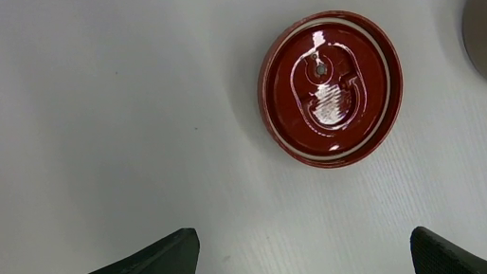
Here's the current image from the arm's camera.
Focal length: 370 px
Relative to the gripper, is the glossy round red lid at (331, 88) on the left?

no

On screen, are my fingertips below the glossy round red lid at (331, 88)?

yes

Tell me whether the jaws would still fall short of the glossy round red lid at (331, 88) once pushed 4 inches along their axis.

yes

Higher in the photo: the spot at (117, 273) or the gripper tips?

the gripper tips

